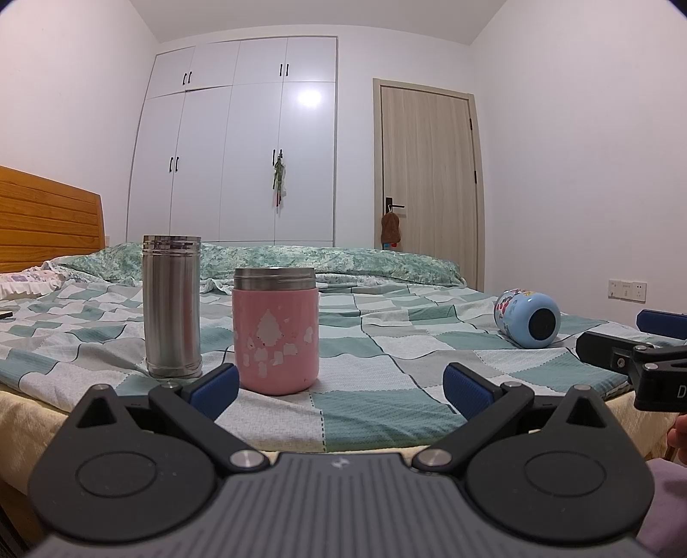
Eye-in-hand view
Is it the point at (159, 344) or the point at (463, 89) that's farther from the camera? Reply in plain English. Probably the point at (463, 89).
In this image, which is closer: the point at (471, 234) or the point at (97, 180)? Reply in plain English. Looks like the point at (97, 180).
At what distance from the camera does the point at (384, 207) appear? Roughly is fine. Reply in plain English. 2.3 m, roughly.
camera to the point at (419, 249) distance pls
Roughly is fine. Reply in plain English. Approximately 2.4 m.
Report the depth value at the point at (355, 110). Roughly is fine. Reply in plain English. About 2.2 m.
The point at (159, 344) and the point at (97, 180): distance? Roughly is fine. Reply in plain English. Around 2.2 m.
